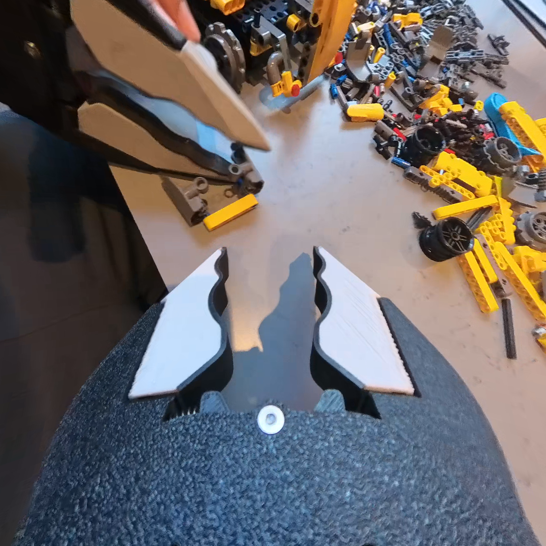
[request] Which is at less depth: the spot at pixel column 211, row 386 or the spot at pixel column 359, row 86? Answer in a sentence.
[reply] Of the spot at pixel column 211, row 386 and the spot at pixel column 359, row 86, the one in front from the camera's view is the spot at pixel column 211, row 386.
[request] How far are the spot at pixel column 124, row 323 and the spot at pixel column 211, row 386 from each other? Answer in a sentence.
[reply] The spot at pixel column 124, row 323 and the spot at pixel column 211, row 386 are 0.198 meters apart.
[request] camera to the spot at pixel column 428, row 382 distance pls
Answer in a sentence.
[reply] The spot at pixel column 428, row 382 appears at a camera distance of 0.064 meters.
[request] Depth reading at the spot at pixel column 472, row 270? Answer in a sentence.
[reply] Looking through the camera, the spot at pixel column 472, row 270 is about 0.183 meters away.
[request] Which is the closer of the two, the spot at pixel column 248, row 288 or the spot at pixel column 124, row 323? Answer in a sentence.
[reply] Comparing how far the spot at pixel column 248, row 288 and the spot at pixel column 124, row 323 are from the camera, the nearer is the spot at pixel column 248, row 288.
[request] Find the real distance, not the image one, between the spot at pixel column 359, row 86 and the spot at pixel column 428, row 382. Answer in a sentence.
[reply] The spot at pixel column 359, row 86 and the spot at pixel column 428, row 382 sit about 0.265 meters from each other.
